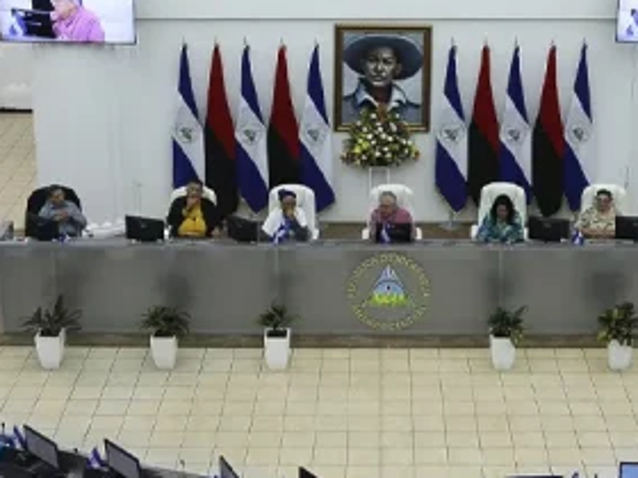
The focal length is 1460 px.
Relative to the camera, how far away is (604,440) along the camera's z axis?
12.9 metres

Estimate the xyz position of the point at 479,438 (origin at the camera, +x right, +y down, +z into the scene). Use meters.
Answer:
(1.42, 1.76, 12.96)

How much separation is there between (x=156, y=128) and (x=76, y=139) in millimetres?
905

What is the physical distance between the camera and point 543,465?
1246cm

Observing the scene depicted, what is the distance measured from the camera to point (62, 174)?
55.6 ft

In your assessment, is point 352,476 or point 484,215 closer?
point 352,476

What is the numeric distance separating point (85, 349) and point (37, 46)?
3.76 meters

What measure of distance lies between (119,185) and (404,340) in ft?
13.9

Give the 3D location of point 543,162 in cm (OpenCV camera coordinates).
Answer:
(260, -88, 1685)

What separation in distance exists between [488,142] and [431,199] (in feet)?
3.41

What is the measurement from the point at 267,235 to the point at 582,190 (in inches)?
164

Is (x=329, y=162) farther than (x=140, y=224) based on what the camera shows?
Yes

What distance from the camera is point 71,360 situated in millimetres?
14560

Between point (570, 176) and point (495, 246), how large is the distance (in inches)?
114

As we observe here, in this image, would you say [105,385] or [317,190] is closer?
[105,385]

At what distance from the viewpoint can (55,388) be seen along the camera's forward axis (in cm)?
1398

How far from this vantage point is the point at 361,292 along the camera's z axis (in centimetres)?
1458

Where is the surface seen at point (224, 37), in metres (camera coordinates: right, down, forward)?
(-1.06, -2.28, 16.54)

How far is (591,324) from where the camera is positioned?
14.6 metres

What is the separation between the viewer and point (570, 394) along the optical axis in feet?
44.9

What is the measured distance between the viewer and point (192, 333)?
48.5ft
